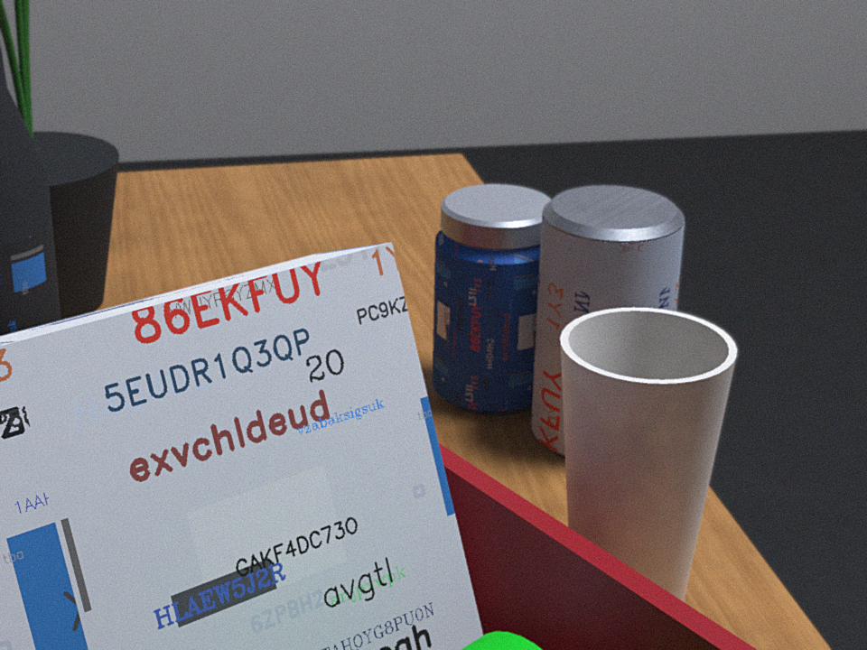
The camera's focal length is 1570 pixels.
Input: does the camera sit more than 40 cm from the cup at <643, 433>
Yes or no?
Output: yes
Input: does the camera sit more than 60 cm from the jar at <487, 298>
Yes or no?
Output: yes
Input: does the camera sit more than 200 cm from the spot at <688, 271>
Yes or no?
Output: yes
Input: does the camera sit more than 30 cm from the spot at <596, 583>
Yes or no?
Output: yes
Input: does the camera sit more than 100 cm from the spot at <609, 463>
Yes or no?
Output: no
Input: does the camera sit more than 500 cm from the spot at <268, 151>
Yes or no?
Output: no
Input: Camera-to-spot at <125, 553> range in cm? Roughly is fine.
Output: approx. 49 cm
Input: how far between the jar at <487, 298> and the spot at <596, 583>
In cm, please. Roughly is fine.
Output: approx. 25 cm
